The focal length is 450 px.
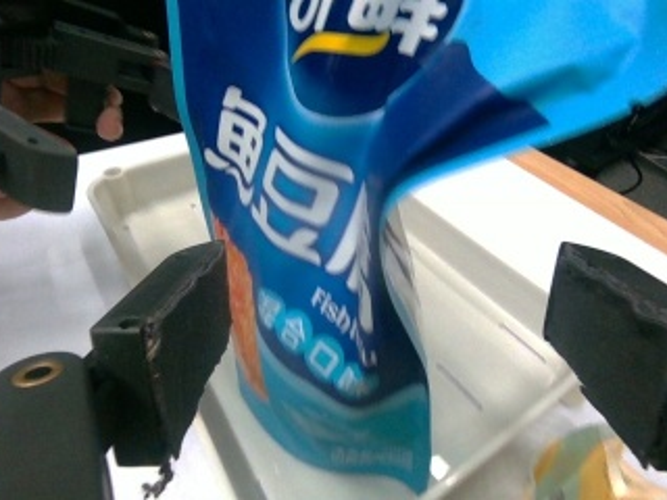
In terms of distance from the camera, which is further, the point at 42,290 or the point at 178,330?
the point at 42,290

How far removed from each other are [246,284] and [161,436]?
106 millimetres

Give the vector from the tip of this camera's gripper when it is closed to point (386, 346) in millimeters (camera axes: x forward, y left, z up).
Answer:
(32, -6, -22)

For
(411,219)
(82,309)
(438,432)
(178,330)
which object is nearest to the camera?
(178,330)

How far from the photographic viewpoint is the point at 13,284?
318mm

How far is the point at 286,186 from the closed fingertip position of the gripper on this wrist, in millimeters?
48

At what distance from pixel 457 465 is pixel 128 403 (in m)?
0.20

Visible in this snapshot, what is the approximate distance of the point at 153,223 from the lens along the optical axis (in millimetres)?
364

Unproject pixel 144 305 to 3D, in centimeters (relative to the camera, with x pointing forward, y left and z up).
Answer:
(7.0, 2.9, -0.9)

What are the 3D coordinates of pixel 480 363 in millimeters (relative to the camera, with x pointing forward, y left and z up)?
(270, -89, -68)

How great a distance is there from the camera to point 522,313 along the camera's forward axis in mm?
285

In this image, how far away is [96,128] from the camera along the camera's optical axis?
0.23m

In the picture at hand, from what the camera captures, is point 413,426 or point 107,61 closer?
point 413,426

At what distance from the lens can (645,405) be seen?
7.1cm

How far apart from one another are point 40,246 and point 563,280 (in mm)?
371

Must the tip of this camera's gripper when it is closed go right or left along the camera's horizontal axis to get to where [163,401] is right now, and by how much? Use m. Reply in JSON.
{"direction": "left", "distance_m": 0.037}

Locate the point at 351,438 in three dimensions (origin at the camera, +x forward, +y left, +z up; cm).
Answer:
(18.4, -0.7, -7.7)

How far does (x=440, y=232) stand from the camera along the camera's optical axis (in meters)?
0.32

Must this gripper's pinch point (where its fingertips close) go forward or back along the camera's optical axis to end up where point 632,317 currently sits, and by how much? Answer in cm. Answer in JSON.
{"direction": "back", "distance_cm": 3.9}

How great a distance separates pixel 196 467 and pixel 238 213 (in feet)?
0.46

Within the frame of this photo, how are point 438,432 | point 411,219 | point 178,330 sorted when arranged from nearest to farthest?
point 178,330 < point 438,432 < point 411,219

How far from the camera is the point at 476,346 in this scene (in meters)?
0.28

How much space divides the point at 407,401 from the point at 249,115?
0.362 feet

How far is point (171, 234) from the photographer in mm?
356

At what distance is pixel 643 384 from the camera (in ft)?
0.23

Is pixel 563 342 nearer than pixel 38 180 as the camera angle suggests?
Yes

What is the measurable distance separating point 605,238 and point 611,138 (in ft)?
5.10
